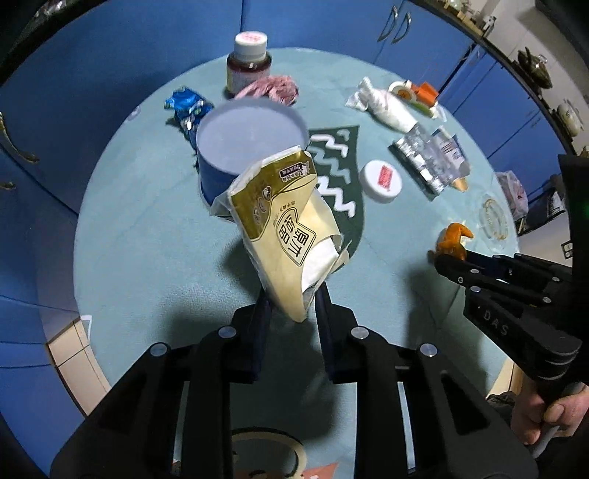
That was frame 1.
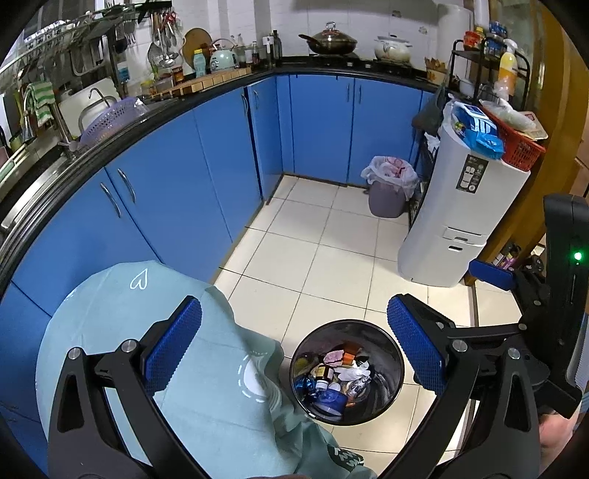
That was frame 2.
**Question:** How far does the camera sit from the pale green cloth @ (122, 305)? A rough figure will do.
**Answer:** 31 cm, roughly.

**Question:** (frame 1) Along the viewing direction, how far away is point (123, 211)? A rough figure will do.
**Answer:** 15 cm or so.

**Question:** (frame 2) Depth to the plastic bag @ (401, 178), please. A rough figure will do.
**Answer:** 112 cm.

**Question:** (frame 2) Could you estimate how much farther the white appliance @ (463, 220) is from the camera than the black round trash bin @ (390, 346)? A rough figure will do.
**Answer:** The white appliance @ (463, 220) is 26 cm farther back.

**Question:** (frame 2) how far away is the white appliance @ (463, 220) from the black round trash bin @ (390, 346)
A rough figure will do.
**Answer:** Roughly 58 cm in a straight line.

